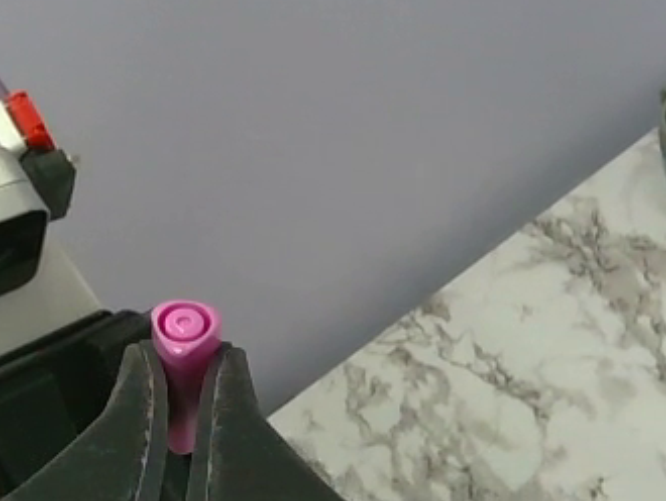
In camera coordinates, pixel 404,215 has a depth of 0.731 m.
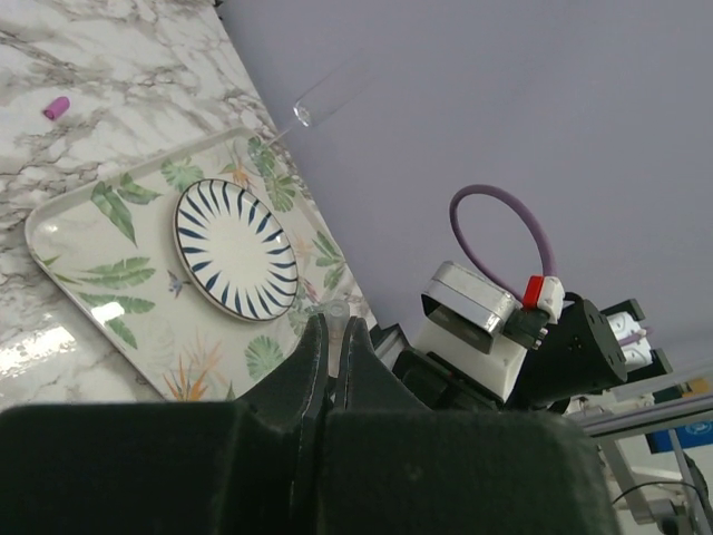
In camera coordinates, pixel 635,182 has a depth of 0.684 m.
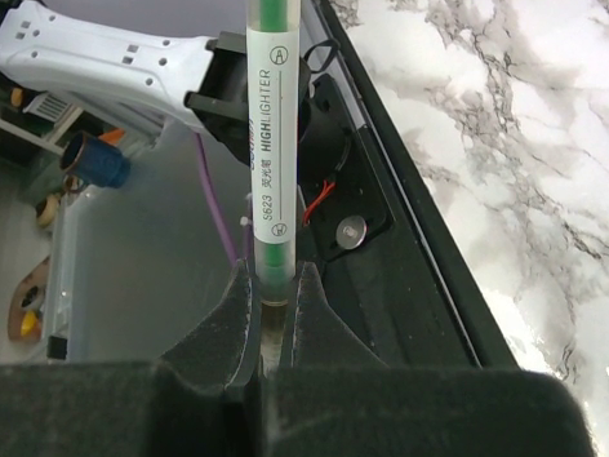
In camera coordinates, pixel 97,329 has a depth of 0.653 m.
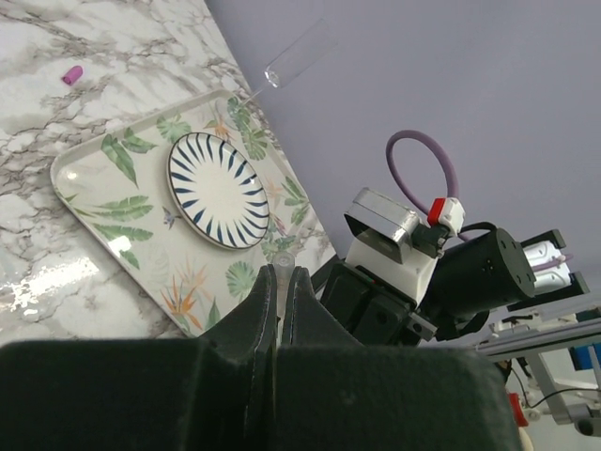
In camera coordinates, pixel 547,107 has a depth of 0.657 m.
